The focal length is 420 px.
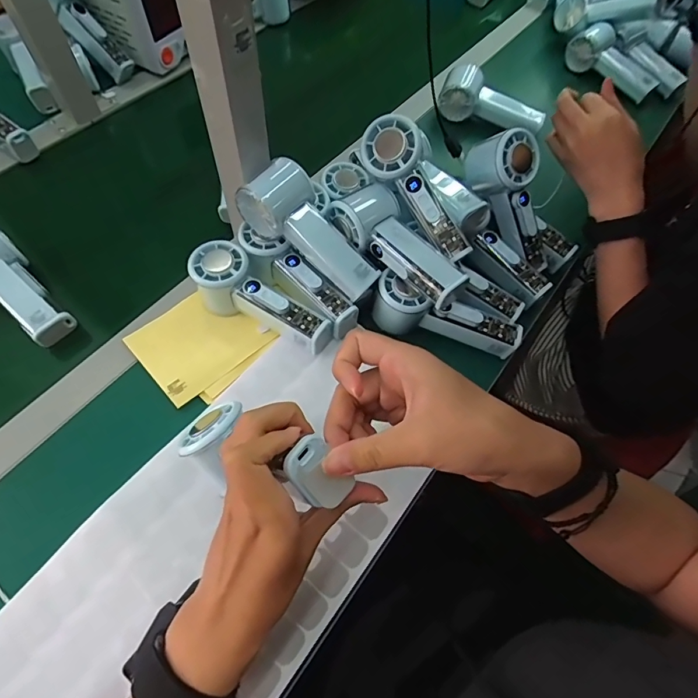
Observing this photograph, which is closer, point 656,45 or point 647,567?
point 647,567

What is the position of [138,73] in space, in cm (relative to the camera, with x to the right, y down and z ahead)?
(-32.1, -42.0, 63.9)

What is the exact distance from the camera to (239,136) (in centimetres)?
37.2

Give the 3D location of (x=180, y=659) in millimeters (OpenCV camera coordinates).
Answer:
(-93, 171, 232)

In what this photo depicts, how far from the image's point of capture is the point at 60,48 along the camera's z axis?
508 millimetres

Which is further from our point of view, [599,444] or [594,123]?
[599,444]

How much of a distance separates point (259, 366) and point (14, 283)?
0.882 ft

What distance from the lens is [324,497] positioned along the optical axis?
0.24 meters

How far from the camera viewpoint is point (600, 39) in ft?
2.15

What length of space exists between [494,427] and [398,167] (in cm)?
27.9

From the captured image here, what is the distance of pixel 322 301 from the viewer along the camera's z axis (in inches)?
16.66

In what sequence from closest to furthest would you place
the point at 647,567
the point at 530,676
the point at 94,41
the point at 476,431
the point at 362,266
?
the point at 476,431 → the point at 530,676 → the point at 647,567 → the point at 362,266 → the point at 94,41

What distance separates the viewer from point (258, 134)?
1.275ft

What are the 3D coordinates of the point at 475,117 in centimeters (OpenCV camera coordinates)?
(18.6, -34.0, 62.4)

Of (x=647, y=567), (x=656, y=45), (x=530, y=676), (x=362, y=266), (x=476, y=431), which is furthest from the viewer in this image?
(x=656, y=45)

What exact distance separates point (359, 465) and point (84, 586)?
10.07 inches

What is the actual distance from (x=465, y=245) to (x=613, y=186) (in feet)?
0.59

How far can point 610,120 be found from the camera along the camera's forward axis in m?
0.42

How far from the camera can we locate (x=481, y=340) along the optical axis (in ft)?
1.44

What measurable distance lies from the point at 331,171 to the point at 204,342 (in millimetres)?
240

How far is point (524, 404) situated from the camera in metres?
0.73

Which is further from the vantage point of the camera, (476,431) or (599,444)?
(599,444)

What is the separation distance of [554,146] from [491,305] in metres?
0.20
